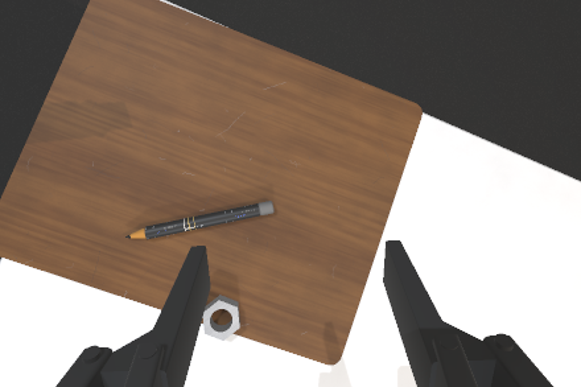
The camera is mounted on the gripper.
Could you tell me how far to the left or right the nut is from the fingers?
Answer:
left: 6.8 cm
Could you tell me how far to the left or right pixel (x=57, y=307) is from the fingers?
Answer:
left: 21.7 cm
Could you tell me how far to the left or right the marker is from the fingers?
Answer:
left: 8.4 cm
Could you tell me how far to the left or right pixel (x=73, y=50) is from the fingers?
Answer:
left: 21.1 cm
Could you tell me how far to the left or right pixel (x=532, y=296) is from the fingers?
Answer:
right: 25.4 cm
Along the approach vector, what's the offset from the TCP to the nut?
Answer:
15.9 cm
